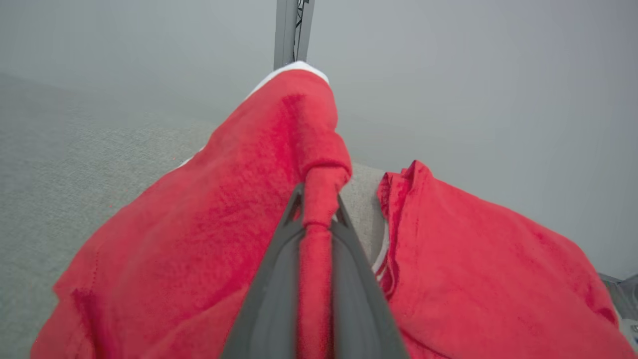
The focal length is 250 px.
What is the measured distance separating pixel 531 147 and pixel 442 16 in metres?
0.331

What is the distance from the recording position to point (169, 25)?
487 mm

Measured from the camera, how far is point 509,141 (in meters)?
0.496

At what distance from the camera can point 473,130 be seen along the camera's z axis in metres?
0.497

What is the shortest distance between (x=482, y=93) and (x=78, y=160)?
1.940 feet

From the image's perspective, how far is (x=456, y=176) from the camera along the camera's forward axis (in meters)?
0.577

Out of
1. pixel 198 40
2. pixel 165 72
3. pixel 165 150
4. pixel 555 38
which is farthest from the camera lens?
pixel 165 72

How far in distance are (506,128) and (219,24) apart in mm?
606

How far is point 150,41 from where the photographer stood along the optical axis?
0.516 metres

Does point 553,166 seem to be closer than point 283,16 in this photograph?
No

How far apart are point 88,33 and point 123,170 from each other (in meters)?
0.582

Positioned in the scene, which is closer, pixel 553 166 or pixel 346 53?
pixel 346 53

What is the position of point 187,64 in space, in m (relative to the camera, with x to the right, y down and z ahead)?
(-0.289, -0.250, 0.534)

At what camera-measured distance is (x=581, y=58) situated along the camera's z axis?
0.375m

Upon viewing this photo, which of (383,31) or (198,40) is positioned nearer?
(383,31)

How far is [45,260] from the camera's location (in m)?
0.142

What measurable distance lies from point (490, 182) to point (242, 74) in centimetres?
61.9

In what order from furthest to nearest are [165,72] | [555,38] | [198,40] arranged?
[165,72]
[198,40]
[555,38]

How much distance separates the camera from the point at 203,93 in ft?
1.887

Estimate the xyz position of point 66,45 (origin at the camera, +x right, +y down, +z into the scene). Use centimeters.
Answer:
(-61.9, -32.3, 56.5)

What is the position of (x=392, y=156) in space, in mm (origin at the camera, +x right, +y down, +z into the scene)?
(180, -49, 582)

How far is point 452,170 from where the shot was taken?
571 mm

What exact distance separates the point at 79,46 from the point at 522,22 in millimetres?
923
